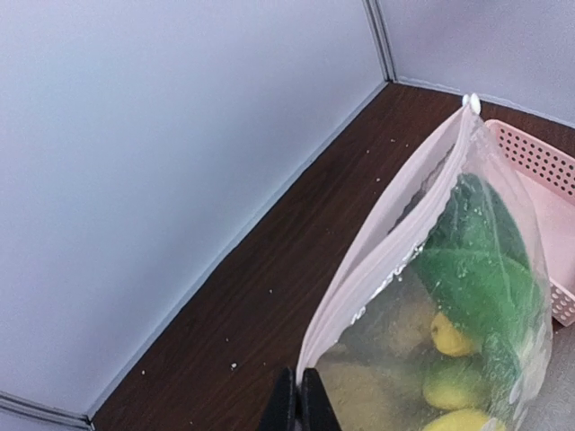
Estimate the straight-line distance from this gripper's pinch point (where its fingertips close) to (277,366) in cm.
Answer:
35.7

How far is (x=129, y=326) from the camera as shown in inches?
19.95

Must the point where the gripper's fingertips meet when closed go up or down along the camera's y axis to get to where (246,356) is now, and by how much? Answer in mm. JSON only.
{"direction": "down", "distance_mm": 154}

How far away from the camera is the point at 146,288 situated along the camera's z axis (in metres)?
0.510

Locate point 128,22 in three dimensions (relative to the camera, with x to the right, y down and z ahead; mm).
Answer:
(-240, -292, 325)

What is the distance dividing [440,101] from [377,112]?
15.7 cm

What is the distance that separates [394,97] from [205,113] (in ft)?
1.546

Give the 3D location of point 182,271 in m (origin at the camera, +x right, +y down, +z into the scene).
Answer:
(-0.217, 0.091, 0.554)

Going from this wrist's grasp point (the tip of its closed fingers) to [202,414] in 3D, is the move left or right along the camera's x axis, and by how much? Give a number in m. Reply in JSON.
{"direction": "left", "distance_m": 0.148}

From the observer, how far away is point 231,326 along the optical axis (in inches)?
19.06

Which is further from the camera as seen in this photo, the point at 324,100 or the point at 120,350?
the point at 324,100

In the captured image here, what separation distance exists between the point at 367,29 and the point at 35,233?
2.714 ft

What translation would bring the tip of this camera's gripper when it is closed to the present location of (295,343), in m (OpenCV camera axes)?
(-0.001, 0.123, 0.332)

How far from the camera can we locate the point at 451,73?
622 mm

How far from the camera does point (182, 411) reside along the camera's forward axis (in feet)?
1.364

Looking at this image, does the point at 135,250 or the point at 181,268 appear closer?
the point at 135,250

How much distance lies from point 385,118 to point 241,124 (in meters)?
0.334

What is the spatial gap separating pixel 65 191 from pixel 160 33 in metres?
0.276

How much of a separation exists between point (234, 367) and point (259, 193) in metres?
0.341

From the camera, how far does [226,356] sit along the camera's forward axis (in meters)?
0.453

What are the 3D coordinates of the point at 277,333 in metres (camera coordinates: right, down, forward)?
(-0.028, 0.168, 0.446)

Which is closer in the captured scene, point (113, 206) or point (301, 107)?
point (113, 206)

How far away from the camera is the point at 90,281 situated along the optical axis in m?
0.427

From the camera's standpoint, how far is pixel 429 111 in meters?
0.606

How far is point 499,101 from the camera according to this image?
55.7 centimetres
